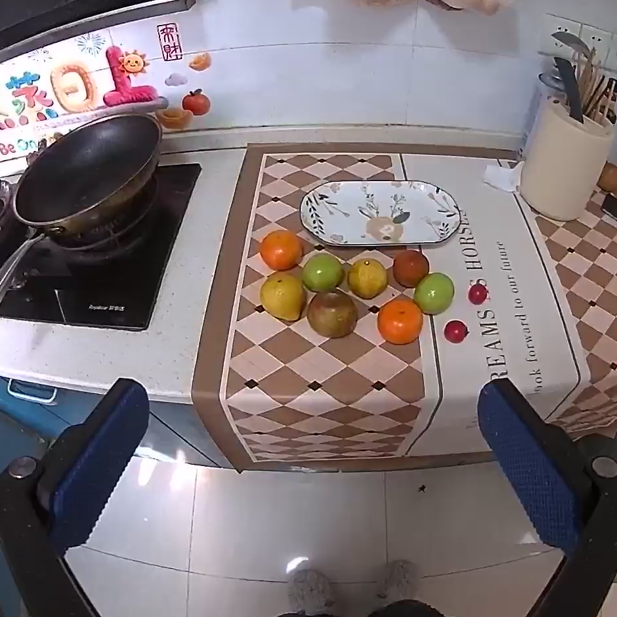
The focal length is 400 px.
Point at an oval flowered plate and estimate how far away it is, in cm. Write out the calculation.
Location: (379, 212)
Opposite edges: (299, 213), (461, 213)
Span in the image = 461 − 299 = 162 px
Real span ≈ 27.7 cm
Distance = focal length × real span ÷ span in the image = 400 × 27.7 ÷ 162 = 68.4 cm
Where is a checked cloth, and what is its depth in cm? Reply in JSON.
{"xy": [322, 396], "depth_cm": 49.0}
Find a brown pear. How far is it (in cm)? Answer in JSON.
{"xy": [331, 312], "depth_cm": 51.4}
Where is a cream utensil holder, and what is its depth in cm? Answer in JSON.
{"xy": [566, 159], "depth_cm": 58.4}
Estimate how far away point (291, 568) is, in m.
0.912
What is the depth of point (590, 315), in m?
0.537
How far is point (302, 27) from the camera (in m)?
0.641
